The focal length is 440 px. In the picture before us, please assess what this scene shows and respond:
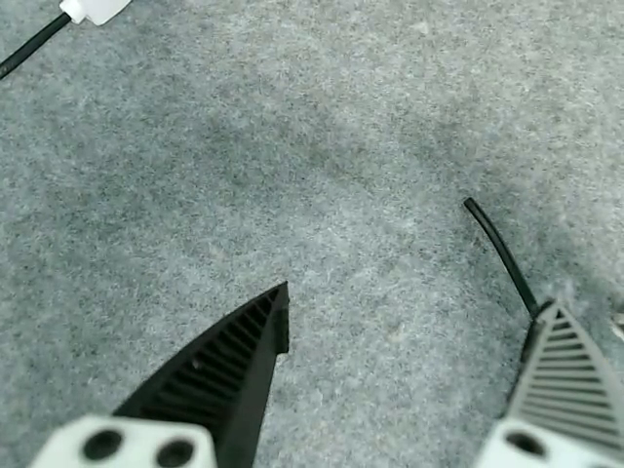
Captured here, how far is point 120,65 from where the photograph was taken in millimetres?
228

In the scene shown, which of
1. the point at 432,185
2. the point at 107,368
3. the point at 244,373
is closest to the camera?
the point at 244,373

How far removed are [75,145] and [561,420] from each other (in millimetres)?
225

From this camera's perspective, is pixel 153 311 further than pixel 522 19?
No

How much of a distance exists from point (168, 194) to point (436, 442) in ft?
0.557

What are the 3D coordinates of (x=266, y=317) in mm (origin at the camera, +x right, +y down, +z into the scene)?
(-12, 21, 114)

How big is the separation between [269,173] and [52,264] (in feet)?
0.359

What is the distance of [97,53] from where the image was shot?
0.229m

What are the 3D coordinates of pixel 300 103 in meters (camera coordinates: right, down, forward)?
(-0.006, -0.069, 0.230)

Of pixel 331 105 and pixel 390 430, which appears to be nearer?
pixel 390 430

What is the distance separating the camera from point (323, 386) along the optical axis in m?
0.200

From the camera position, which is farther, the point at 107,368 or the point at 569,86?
the point at 569,86

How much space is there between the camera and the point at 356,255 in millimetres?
215

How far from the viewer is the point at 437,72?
0.787 ft

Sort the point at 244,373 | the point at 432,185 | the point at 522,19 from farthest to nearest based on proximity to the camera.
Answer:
the point at 522,19 → the point at 432,185 → the point at 244,373

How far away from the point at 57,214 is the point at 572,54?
28.6 centimetres

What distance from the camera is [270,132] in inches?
8.88

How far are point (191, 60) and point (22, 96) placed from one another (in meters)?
0.085

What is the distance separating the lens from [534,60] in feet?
0.807

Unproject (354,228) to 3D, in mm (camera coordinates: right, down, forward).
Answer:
(21, -3, 218)

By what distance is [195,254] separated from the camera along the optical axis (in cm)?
20.9

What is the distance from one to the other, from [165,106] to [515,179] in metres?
0.184

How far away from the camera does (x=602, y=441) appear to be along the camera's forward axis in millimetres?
71
